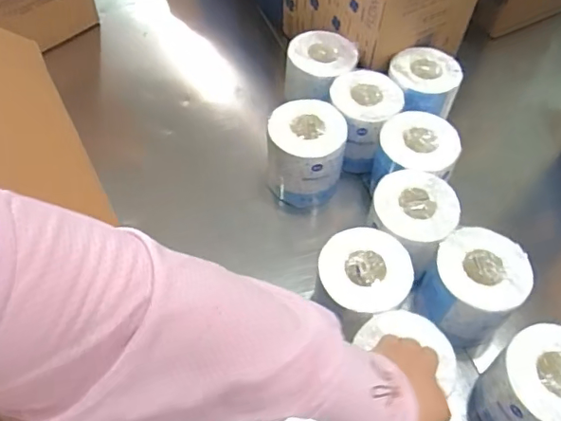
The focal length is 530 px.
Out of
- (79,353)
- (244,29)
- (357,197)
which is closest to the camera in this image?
(79,353)

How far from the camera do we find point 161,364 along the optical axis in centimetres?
27.3

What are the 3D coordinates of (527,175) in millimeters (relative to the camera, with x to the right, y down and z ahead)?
(435, -61, 935)

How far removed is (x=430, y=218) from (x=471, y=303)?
106mm

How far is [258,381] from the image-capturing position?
306 mm

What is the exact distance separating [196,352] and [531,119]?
2.675 feet

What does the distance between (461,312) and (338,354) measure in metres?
0.277

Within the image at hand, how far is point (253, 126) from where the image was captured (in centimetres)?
121.4

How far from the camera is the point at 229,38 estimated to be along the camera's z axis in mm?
1226

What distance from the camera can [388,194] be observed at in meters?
0.622

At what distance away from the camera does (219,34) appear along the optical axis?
4.048ft

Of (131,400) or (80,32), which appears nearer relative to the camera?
(131,400)

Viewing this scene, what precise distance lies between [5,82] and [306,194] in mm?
378

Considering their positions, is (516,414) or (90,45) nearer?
(516,414)

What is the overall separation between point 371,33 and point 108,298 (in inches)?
23.48

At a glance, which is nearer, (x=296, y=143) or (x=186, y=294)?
(x=186, y=294)

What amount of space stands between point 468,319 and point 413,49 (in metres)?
0.406

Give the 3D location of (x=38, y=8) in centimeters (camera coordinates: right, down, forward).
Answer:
(-39.2, -32.8, 86.5)

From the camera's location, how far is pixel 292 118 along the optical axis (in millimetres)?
690

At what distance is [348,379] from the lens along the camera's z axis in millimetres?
342

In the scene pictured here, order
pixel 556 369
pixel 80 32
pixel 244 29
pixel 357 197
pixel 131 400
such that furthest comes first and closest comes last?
pixel 244 29, pixel 80 32, pixel 357 197, pixel 556 369, pixel 131 400

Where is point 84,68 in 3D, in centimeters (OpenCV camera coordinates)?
(-36.9, -26.7, 100.8)

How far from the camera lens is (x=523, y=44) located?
1.012 meters
